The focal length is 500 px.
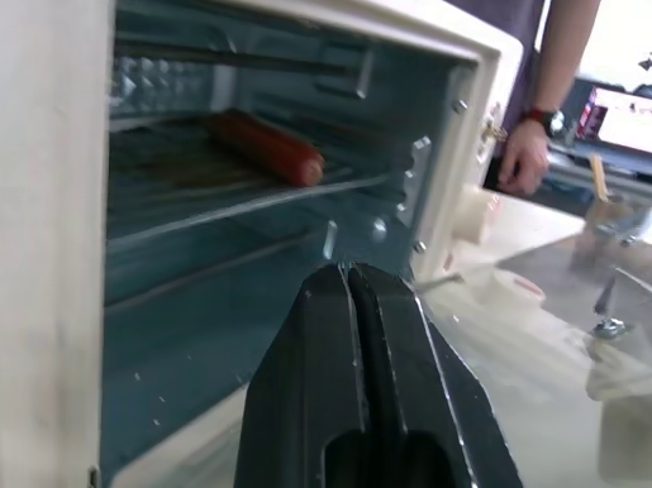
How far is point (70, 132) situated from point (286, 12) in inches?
3.19

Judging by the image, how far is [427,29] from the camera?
0.744 ft

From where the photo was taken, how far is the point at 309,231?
0.420 metres

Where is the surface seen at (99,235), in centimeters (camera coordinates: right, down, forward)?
(-5.6, -0.2, 12.2)

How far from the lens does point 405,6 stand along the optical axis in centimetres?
19.5

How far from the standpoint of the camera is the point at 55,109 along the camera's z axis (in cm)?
10.3

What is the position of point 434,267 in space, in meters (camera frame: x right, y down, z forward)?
(0.086, 0.019, 0.401)

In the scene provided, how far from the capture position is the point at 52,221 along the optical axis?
11.2 cm

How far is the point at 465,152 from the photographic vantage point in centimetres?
34.8

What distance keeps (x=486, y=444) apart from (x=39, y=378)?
116 millimetres

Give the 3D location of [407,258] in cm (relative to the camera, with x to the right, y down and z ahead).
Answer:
(6.3, 1.1, 39.2)

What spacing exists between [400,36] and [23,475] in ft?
0.692

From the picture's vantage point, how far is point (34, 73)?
10.4cm

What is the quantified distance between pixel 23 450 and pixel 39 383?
2.7cm

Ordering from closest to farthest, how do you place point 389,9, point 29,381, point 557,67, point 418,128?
point 29,381, point 389,9, point 418,128, point 557,67

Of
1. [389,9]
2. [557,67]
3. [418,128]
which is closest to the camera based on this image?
[389,9]

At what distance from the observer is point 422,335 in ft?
0.233

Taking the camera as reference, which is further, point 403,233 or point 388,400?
point 403,233

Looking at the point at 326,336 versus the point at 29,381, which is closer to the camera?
the point at 326,336

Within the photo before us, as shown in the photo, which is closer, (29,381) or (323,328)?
(323,328)

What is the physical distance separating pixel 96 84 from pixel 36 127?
1.6 cm

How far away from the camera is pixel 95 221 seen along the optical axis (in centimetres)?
11.9
